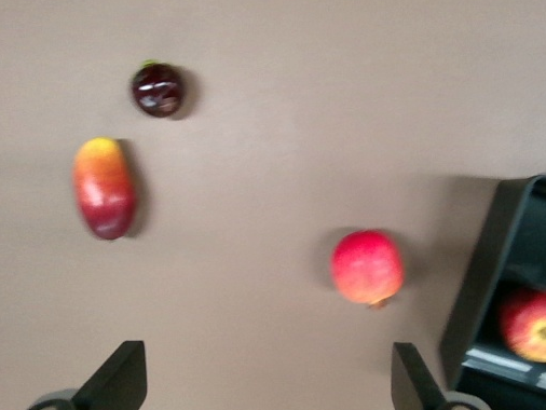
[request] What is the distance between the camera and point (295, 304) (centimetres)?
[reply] Looks like 51.2 cm.
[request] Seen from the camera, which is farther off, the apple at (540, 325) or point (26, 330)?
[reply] It would be point (26, 330).
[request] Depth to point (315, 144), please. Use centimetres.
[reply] 48.3 cm, roughly.
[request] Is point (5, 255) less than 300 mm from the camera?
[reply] no
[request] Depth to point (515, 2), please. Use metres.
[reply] It's about 0.423 m away.
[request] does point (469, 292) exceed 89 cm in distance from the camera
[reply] no
